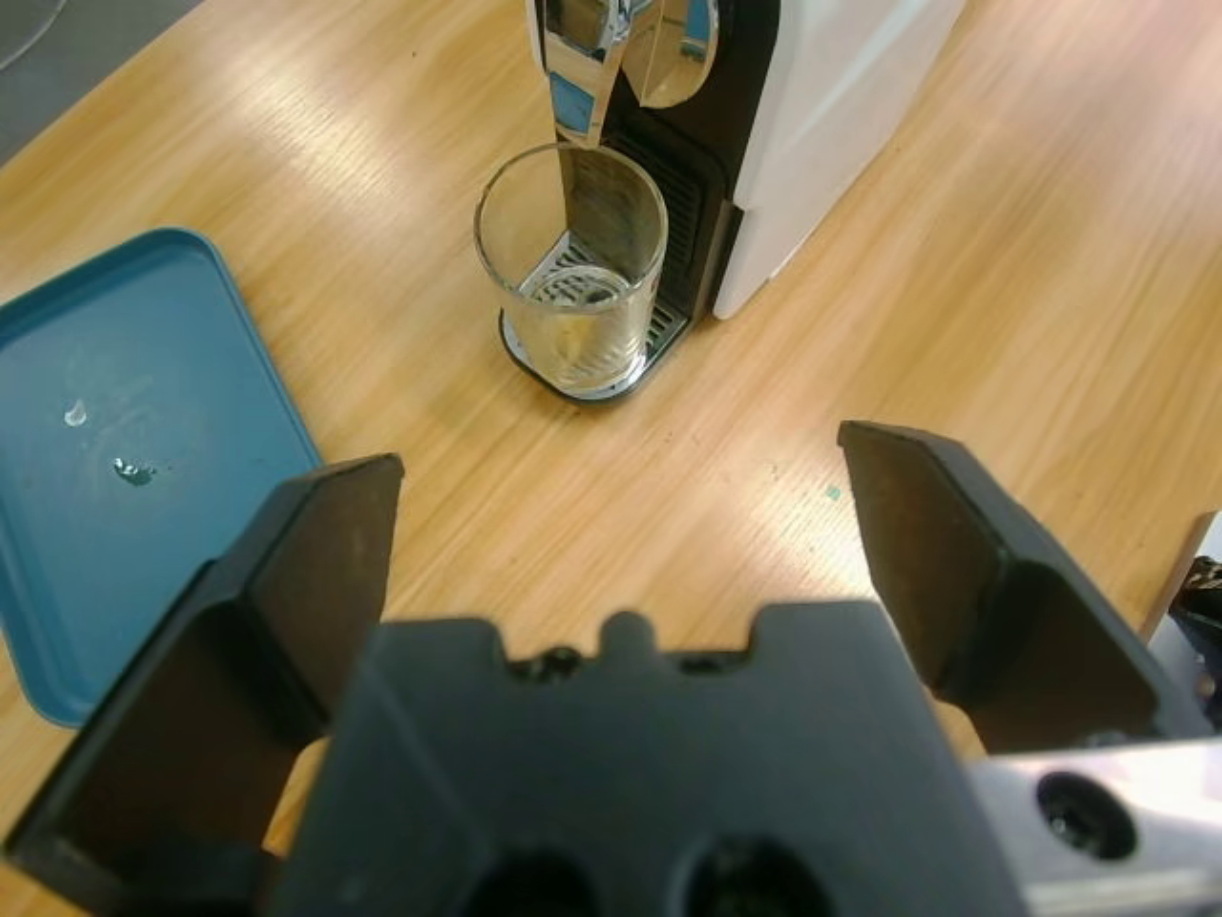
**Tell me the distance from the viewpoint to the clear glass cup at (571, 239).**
29.9 centimetres

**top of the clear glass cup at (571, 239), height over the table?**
10.6 centimetres

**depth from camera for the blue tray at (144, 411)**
30.3 centimetres

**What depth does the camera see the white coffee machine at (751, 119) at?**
17.5 centimetres

